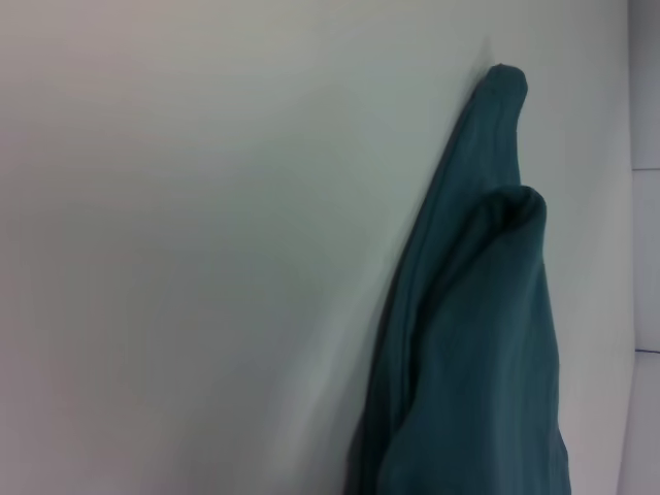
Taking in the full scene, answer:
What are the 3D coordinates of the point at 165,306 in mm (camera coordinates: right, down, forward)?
(-29, 10, 114)

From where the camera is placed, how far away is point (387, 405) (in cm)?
19.1

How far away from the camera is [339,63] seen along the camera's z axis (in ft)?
0.551

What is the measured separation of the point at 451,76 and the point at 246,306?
0.150 m

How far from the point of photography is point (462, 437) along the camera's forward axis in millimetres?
206

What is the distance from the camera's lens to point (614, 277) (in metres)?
0.758

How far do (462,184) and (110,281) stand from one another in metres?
0.170

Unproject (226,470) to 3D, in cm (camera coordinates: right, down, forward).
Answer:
(-2.0, 4.5, 13.1)

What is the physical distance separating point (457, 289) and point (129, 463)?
0.143 m

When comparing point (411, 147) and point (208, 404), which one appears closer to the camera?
point (208, 404)

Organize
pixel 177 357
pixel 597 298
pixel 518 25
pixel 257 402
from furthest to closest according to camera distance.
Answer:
1. pixel 597 298
2. pixel 518 25
3. pixel 257 402
4. pixel 177 357

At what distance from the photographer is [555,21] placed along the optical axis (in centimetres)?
41.1

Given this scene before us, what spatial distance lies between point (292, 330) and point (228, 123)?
0.172ft

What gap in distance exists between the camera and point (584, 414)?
581 millimetres

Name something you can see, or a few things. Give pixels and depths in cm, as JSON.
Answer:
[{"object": "shirt", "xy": [475, 351], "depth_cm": 21.4}]

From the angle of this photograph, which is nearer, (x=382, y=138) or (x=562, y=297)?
(x=382, y=138)

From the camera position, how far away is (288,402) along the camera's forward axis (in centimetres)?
15.1

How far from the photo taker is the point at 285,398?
0.149 meters
